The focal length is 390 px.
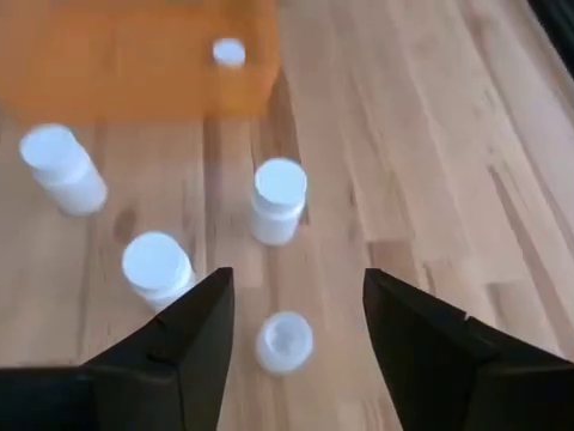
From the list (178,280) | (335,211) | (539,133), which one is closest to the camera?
(178,280)

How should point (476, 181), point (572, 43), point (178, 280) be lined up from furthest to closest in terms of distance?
point (572, 43) > point (476, 181) > point (178, 280)

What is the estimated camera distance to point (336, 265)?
0.312 m

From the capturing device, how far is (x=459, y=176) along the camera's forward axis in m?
0.364

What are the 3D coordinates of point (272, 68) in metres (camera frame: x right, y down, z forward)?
(-0.012, -0.118, 0.310)

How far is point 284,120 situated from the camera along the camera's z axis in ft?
1.223

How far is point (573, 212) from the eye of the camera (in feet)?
1.177

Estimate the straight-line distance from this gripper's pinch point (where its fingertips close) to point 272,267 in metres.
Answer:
0.197

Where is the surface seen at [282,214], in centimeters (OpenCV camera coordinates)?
(-0.3, 0.0, 26.8)

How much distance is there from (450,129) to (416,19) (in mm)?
164

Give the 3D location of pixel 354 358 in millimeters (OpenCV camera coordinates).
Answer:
(48, 103, 281)

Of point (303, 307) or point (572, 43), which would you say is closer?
point (303, 307)

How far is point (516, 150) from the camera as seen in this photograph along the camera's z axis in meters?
0.386

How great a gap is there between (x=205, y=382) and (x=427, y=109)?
38.8 cm

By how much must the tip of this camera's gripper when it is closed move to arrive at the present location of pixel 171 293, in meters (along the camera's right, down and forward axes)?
(-0.076, 0.029, 0.126)

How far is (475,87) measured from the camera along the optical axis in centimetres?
42.0

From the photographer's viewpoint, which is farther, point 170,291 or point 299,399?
point 299,399

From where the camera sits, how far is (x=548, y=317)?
31.1 centimetres

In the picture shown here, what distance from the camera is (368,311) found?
0.101 meters

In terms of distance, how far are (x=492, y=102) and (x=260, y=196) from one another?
0.974 feet

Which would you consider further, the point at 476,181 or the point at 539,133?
the point at 539,133

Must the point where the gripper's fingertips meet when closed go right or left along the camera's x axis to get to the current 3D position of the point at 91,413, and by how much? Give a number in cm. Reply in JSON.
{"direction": "left", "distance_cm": 2.3}

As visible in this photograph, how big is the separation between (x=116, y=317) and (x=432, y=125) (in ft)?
1.097

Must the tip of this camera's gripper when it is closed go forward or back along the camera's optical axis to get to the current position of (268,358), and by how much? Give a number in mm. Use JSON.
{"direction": "forward", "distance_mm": 128}

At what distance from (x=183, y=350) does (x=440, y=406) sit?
0.046m

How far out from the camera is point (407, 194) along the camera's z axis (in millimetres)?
349

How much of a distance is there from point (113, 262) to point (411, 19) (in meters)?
0.423
